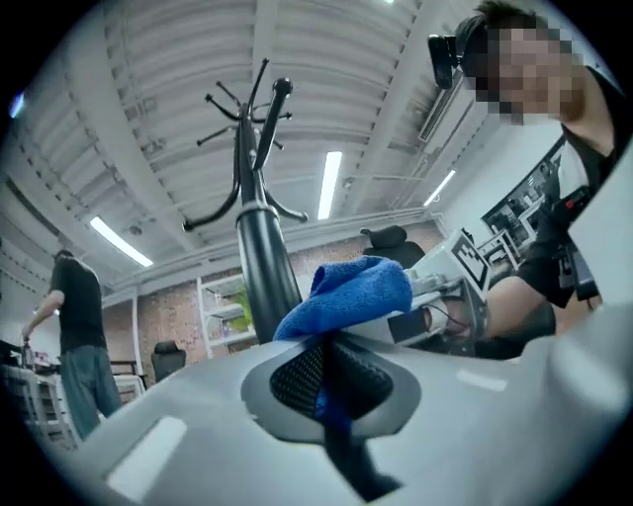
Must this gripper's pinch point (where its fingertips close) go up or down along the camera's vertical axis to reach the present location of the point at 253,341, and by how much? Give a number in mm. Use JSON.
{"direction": "down", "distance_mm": 1371}

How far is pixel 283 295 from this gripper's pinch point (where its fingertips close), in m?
0.048

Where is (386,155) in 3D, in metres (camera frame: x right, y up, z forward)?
(1.171, 1.933, 2.340)

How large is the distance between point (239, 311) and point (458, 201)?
236.08 inches

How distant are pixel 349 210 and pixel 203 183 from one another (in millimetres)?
2754

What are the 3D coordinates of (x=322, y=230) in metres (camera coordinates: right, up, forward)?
(-0.009, 0.606, 3.173)

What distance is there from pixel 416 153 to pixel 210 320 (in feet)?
16.801

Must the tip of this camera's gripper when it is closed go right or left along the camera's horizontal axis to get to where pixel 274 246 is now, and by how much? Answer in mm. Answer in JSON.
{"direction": "left", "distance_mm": 54}

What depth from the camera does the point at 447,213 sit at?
3798mm

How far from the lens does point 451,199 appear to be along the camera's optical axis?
3.490m

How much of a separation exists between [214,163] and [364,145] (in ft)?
7.456

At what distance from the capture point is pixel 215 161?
1.492 metres

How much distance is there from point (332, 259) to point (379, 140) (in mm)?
2338

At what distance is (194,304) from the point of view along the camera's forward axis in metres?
2.270

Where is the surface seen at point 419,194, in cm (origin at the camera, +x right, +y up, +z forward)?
(271.5, 182.9, 358.9)

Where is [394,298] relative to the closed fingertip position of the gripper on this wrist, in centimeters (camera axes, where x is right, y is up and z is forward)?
(2.9, 3.3, -3.8)

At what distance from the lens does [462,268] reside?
0.113 m

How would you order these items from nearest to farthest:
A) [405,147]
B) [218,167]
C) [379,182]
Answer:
[218,167]
[405,147]
[379,182]

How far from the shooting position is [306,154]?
1941 millimetres

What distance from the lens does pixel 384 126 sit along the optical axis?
164.5cm

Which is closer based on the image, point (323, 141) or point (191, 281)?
point (323, 141)

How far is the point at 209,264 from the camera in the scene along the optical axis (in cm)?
263.0

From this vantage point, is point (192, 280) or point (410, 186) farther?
point (410, 186)

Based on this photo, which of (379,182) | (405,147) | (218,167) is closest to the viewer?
(218,167)

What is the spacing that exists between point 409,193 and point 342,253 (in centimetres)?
231.4

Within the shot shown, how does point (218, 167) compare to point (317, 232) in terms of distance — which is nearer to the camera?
point (218, 167)

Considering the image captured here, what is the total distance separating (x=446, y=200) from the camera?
3664mm
